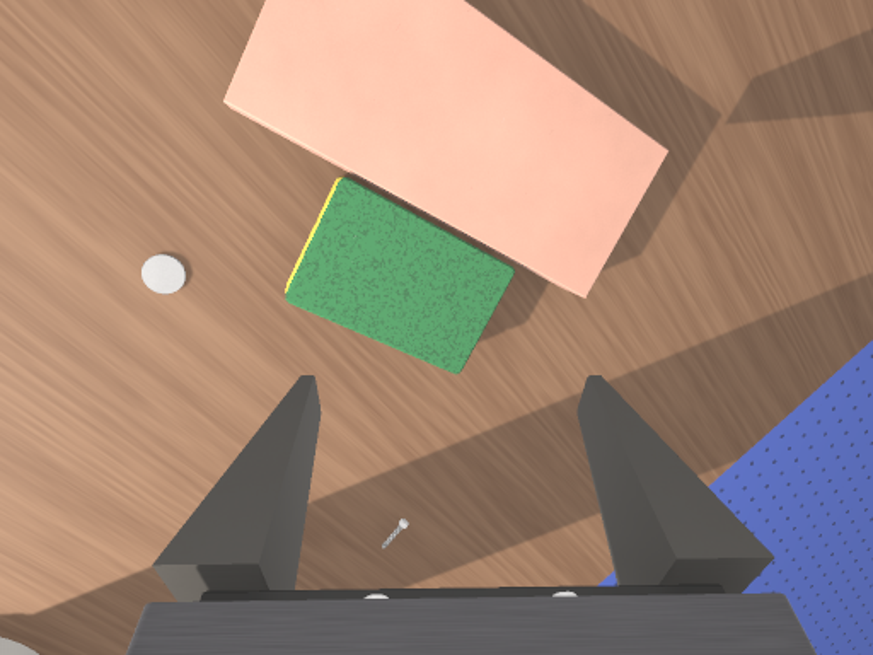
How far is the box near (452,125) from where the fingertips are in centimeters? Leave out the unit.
13.6
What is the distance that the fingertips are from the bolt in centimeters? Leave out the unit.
19.1
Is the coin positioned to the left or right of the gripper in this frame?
left
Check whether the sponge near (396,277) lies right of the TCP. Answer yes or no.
No
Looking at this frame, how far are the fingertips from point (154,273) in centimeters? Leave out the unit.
16.8
